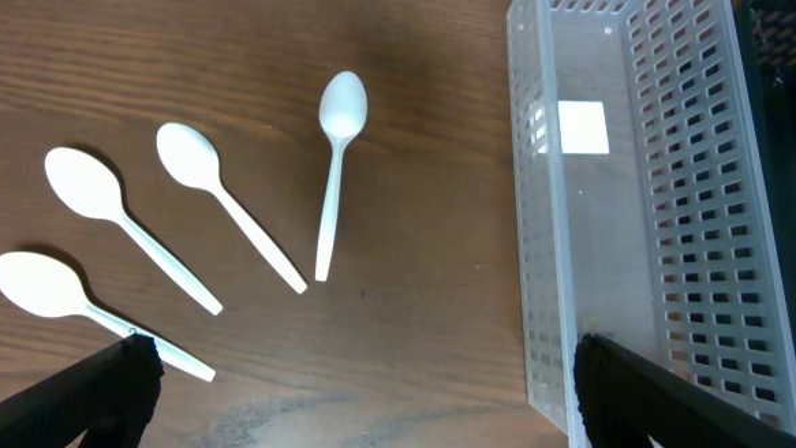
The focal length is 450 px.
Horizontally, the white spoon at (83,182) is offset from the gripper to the left.
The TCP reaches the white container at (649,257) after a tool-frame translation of 223mm to the right, 116mm down and 218mm forward.
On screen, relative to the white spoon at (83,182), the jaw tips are lower.
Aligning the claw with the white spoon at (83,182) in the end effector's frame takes 205mm to the left and 57mm down.
